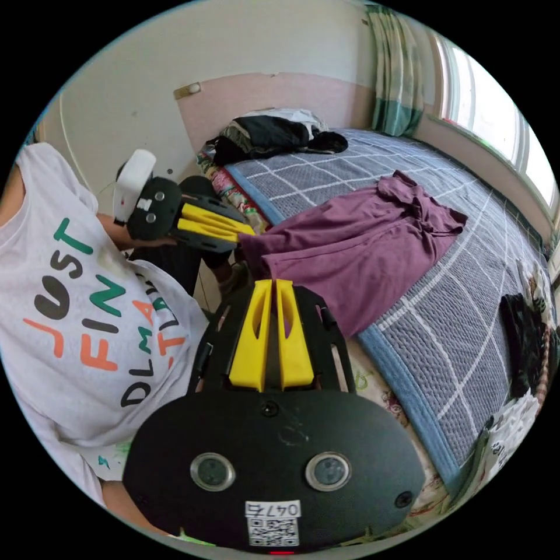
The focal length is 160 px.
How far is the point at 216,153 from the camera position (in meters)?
0.606

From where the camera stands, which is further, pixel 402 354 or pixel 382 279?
pixel 382 279

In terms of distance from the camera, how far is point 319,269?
0.255m

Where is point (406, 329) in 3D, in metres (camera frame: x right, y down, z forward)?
(0.201, 0.076, 0.213)

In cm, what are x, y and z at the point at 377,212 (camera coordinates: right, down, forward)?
(23.7, -17.5, 34.4)

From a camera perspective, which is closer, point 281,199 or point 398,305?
point 398,305

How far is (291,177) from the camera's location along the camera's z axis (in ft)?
1.586

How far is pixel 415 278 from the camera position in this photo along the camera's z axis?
24.7 centimetres

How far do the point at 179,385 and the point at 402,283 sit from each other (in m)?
0.436

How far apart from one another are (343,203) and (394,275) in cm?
22.0

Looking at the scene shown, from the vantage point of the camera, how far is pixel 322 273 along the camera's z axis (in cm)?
25.5

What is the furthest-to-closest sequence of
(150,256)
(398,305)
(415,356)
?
(150,256)
(398,305)
(415,356)

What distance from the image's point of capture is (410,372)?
176mm

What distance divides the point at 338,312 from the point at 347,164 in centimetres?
64.3

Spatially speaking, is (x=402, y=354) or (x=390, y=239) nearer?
(x=402, y=354)

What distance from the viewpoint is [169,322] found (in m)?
0.263

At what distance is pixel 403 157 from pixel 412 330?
1.087 metres

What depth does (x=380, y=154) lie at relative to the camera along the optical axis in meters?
0.639

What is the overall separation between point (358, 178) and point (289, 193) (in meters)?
0.284

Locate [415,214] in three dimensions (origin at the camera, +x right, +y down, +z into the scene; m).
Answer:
(0.367, -0.187, 0.338)

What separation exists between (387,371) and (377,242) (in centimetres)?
24.4

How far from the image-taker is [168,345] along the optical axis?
0.781ft

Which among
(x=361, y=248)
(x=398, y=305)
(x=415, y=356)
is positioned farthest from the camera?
(x=361, y=248)
